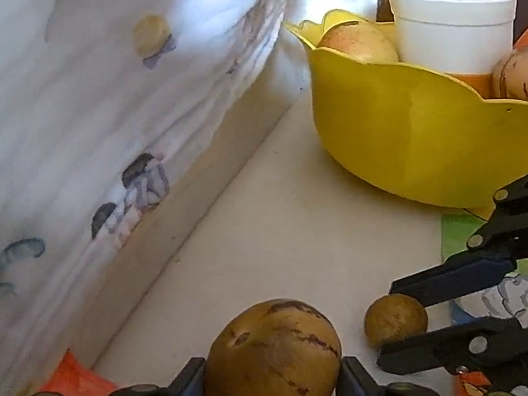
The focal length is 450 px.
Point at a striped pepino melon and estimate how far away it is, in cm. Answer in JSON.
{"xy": [273, 365], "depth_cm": 13.2}
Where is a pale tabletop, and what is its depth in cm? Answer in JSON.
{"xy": [269, 228], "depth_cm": 25.7}
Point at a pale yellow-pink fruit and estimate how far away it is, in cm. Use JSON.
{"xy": [358, 42], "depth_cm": 25.1}
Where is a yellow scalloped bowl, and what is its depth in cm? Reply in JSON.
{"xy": [420, 131], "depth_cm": 23.2}
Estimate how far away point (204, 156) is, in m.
0.249
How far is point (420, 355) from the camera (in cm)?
16.8
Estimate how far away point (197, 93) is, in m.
0.154
